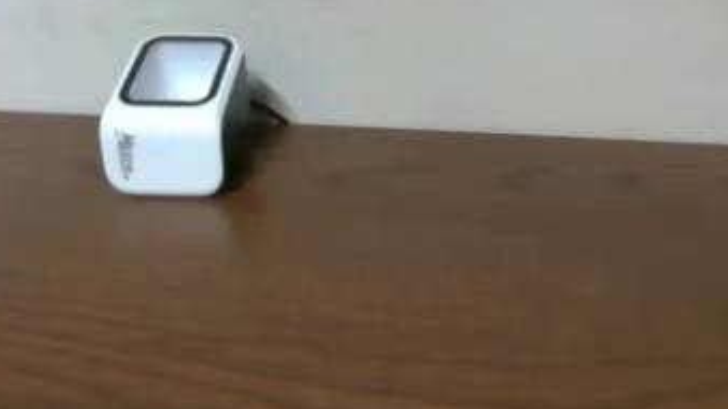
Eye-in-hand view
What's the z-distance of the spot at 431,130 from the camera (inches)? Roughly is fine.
24
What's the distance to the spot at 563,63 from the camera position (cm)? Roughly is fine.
55
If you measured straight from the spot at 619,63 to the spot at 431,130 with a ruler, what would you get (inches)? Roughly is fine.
6
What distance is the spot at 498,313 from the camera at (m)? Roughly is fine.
0.39
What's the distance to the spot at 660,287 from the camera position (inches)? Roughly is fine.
16
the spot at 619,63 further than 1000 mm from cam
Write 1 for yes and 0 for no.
0
